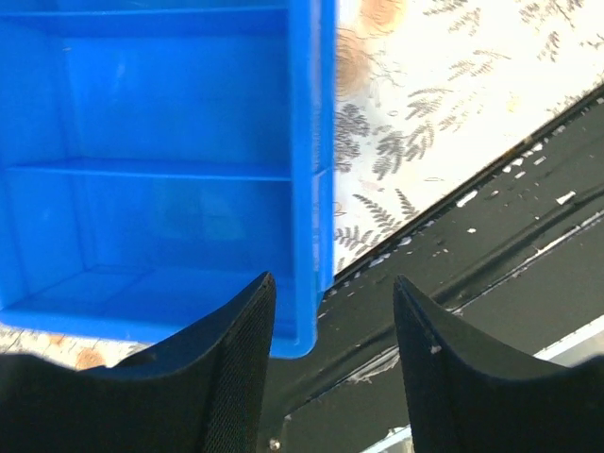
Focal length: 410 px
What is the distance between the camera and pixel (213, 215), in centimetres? 29.9 centimetres
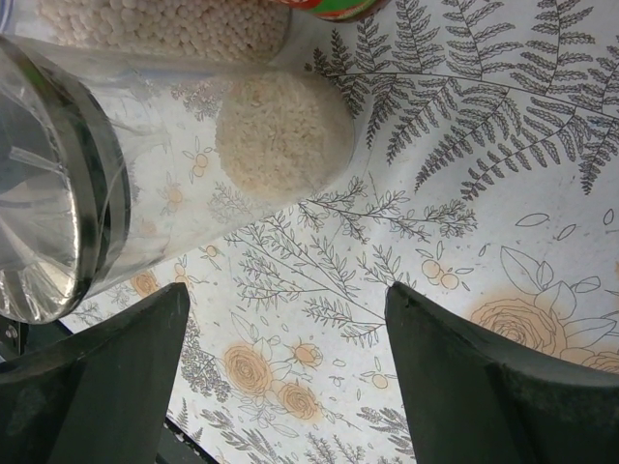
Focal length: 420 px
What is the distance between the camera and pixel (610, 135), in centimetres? 16.3 centimetres
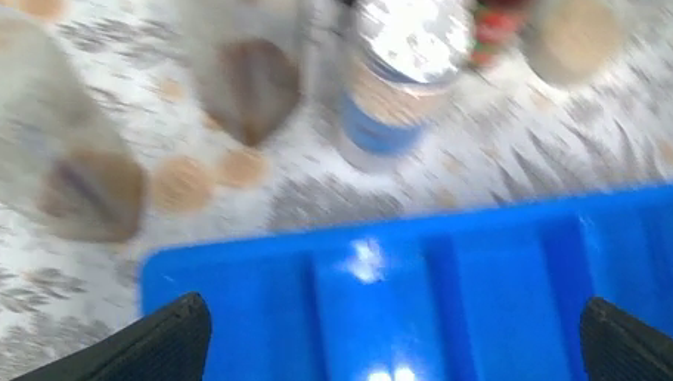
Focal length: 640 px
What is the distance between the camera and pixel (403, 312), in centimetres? 41.3 centimetres
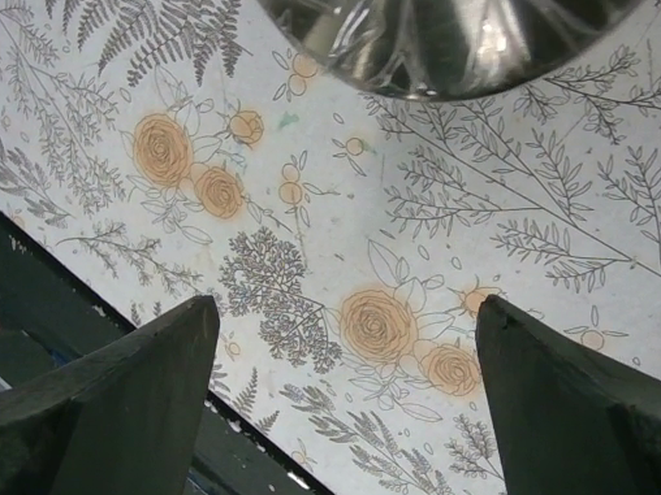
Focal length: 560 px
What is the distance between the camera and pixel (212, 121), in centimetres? 28.4 centimetres
